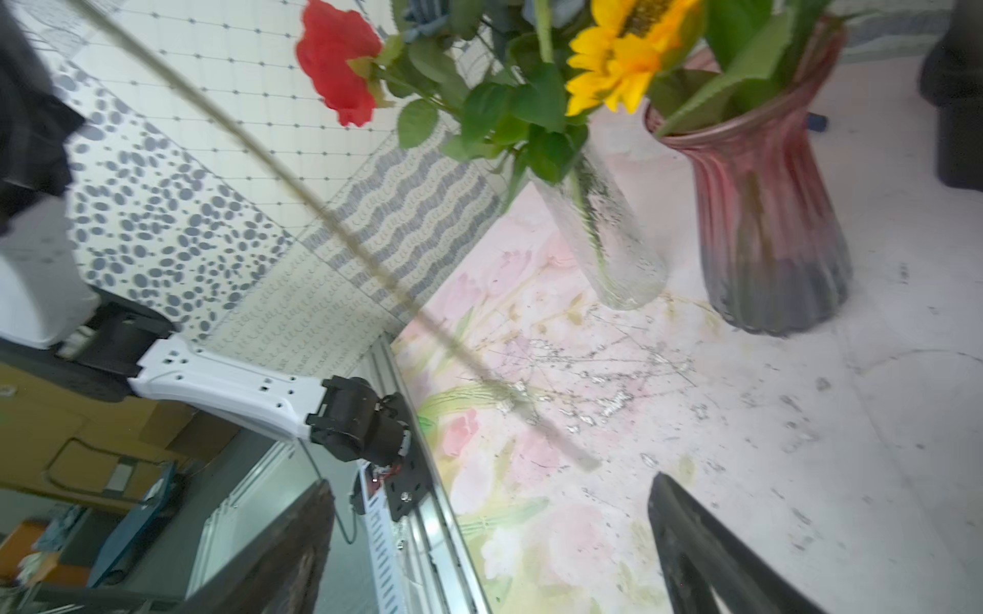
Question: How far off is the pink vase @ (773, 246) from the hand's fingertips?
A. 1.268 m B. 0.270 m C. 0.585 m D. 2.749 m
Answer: B. 0.270 m

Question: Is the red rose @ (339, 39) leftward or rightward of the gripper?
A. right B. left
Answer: B. left

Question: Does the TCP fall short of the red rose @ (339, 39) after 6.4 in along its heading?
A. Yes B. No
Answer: A. Yes

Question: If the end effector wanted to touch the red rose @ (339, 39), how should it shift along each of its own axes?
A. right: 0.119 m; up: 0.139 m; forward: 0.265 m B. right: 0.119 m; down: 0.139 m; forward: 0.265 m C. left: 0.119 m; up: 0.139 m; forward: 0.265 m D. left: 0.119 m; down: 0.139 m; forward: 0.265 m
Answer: C. left: 0.119 m; up: 0.139 m; forward: 0.265 m

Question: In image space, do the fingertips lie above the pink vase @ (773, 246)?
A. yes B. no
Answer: B. no

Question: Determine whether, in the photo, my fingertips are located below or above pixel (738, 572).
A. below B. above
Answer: B. above

